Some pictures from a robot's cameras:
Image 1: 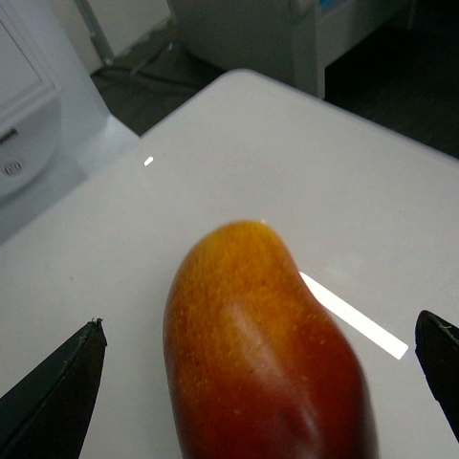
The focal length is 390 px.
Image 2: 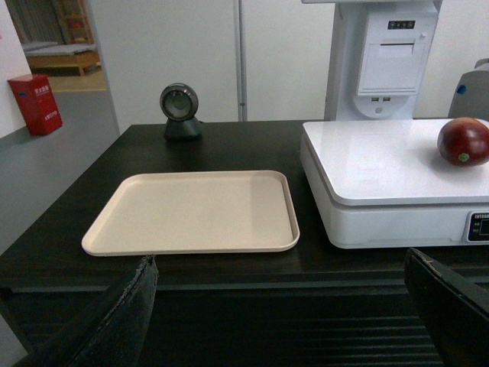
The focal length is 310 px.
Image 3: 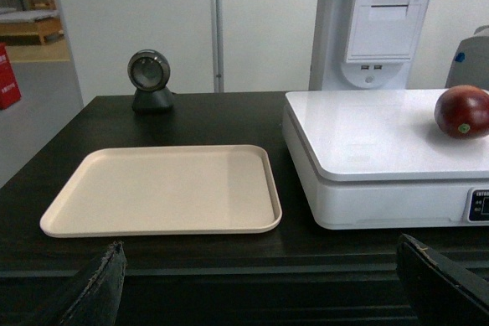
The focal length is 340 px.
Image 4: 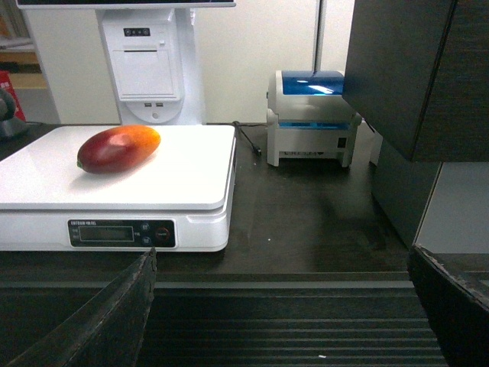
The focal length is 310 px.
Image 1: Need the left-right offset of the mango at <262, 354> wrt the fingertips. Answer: The horizontal offset in the image from the tool tip to the mango at <262, 354> is 0.3 cm to the right.
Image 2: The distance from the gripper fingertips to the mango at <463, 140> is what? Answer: The distance from the fingertips to the mango at <463, 140> is 40.7 cm.
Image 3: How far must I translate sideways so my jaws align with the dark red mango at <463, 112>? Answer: The horizontal offset in the image from the tool tip to the dark red mango at <463, 112> is 26.8 cm to the right.
